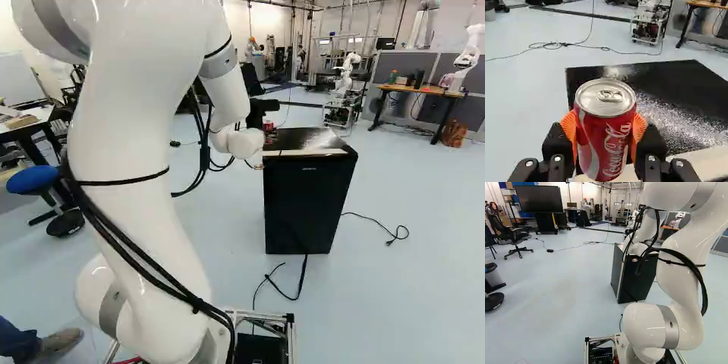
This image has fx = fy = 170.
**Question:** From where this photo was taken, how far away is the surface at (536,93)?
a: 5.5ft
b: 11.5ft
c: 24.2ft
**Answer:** a

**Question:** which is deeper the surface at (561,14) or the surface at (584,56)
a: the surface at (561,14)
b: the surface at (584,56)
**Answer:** a

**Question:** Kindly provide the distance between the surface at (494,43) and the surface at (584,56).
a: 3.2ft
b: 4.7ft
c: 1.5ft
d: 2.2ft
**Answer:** b

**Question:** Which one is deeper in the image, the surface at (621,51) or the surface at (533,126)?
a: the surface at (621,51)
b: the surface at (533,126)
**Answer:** a

